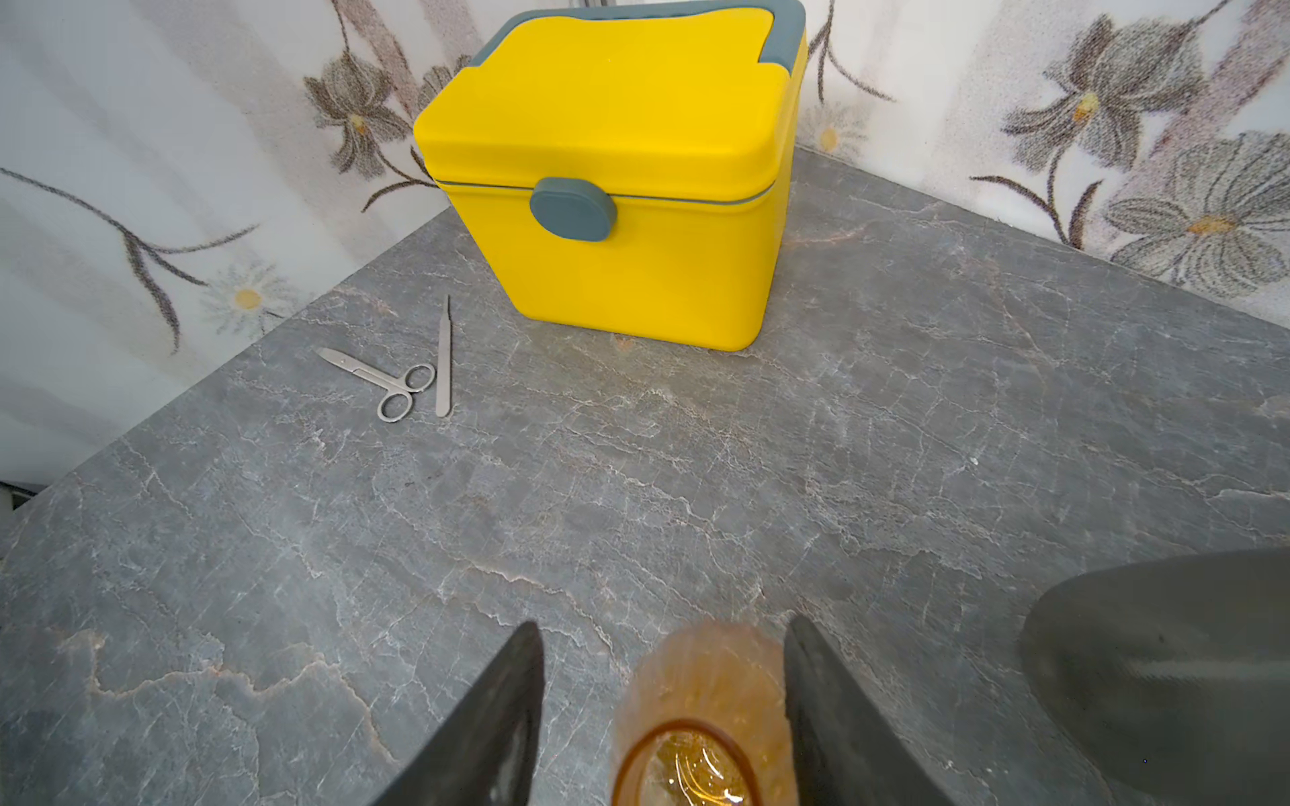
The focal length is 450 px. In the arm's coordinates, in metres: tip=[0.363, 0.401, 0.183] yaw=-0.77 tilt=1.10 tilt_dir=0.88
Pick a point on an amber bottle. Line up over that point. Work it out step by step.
Amber bottle: at (697, 697)
Where the gripper would land: (708, 708)
Gap right in the picture ≈ -0.006 m
Gap up in the picture ≈ 0.004 m
Picture right, in the arm's axes = (cos(yaw), sin(yaw)) = (cos(-0.77), sin(-0.77)) = (0.718, -0.696)
Picture up, in the arm's axes = (-sin(yaw), cos(yaw)) = (0.696, 0.718)
Move = gap right × picture right + gap up × picture up = -0.006 × (0.718, -0.696) + 0.004 × (0.696, 0.718) = (-0.002, 0.007) m
Target = tip + move = (0.363, 0.401) + (-0.002, 0.007) = (0.361, 0.408) m
Length of the move = √((-0.002)² + 0.007²) = 0.007 m
Lined up before the move (within 0.02 m)? 0.007 < 0.02, so yes
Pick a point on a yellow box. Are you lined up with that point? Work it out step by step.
Yellow box: at (628, 209)
Where the gripper would land: (708, 708)
Gap right in the picture ≈ -0.023 m
Gap up in the picture ≈ 0.209 m
Picture right, in the arm's axes = (cos(yaw), sin(yaw)) = (cos(-0.77), sin(-0.77)) = (0.718, -0.696)
Picture up, in the arm's axes = (-sin(yaw), cos(yaw)) = (0.696, 0.718)
Move = gap right × picture right + gap up × picture up = -0.023 × (0.718, -0.696) + 0.209 × (0.696, 0.718) = (0.129, 0.166) m
Target = tip + move = (0.363, 0.401) + (0.129, 0.166) = (0.492, 0.567) m
Length of the move = √(0.129² + 0.166²) = 0.210 m
Lined up (within 0.02 m)? 0.210 ≥ 0.02, so no
